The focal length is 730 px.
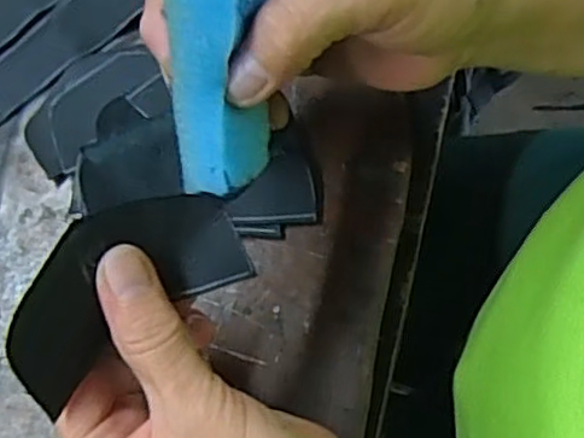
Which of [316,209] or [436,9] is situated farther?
[316,209]

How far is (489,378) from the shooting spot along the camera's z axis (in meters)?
0.33

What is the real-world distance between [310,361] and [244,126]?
0.11 meters

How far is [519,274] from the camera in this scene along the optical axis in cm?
34.9

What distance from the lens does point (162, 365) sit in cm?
22.4

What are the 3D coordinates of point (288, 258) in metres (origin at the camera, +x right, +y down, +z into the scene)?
(-0.001, 0.017, 0.310)

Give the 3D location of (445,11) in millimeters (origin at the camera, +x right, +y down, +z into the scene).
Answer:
(49, -66, 237)

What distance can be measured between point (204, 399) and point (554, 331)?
0.16 meters

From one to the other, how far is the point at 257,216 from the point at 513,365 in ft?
0.43

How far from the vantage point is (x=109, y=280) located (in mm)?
226

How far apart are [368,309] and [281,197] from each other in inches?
2.37

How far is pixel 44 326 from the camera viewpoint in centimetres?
21.6

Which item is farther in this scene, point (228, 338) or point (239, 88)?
point (228, 338)

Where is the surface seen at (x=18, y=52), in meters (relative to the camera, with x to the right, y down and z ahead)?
(-0.131, -0.079, 0.369)

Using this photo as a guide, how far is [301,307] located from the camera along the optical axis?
0.30 meters

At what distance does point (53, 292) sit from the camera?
21.8 centimetres

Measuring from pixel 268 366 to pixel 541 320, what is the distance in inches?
4.72

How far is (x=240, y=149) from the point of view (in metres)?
0.24

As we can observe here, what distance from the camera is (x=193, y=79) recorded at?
231 mm

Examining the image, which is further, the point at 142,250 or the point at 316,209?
the point at 316,209

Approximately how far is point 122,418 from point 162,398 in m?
0.02
